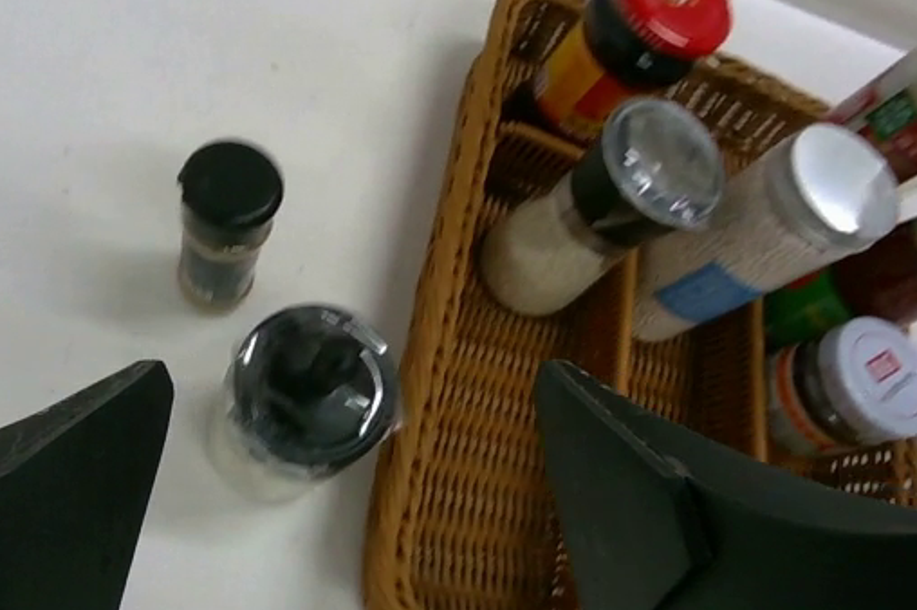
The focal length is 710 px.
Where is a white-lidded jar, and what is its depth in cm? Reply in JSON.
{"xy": [858, 387], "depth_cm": 33.1}
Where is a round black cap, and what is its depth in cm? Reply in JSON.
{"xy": [231, 184], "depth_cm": 27.4}
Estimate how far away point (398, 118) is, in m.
0.44
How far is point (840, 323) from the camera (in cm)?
35.3
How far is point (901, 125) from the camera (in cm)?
34.7
